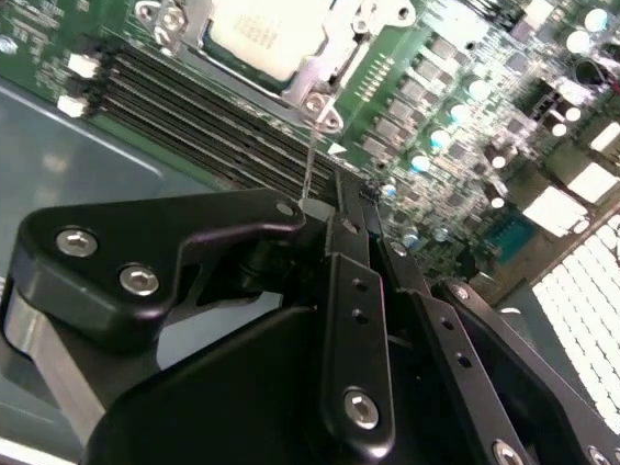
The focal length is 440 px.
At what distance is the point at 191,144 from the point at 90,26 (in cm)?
6.6

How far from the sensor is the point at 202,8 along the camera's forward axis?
17.5 centimetres

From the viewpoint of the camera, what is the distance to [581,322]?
0.17 meters

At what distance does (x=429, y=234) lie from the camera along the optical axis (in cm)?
23.5

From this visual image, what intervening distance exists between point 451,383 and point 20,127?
20.4cm

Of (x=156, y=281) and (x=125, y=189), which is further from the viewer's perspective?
(x=125, y=189)

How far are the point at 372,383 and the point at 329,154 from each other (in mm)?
158

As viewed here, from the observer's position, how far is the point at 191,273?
0.09m

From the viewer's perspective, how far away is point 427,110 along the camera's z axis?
0.649ft

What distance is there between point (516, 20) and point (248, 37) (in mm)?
106

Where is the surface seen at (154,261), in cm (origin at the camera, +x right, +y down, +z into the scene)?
(-2.7, 0.5, 7.6)

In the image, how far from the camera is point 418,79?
191 millimetres

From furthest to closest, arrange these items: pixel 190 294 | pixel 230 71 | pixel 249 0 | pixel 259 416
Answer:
pixel 230 71
pixel 249 0
pixel 190 294
pixel 259 416

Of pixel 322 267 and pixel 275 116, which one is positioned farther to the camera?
pixel 275 116

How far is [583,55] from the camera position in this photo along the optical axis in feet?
0.59

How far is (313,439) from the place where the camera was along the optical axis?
0.06 m

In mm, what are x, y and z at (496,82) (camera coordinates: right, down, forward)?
(83, -67, 189)

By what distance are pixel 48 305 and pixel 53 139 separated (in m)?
0.16

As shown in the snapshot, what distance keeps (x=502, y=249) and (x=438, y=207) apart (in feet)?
0.13

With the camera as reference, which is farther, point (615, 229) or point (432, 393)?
point (615, 229)

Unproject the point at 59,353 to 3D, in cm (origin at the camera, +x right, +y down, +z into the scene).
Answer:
(-3.9, 1.9, 6.8)

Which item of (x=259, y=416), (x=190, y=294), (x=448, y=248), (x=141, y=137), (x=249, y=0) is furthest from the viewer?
(x=448, y=248)

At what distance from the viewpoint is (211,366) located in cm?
6.8
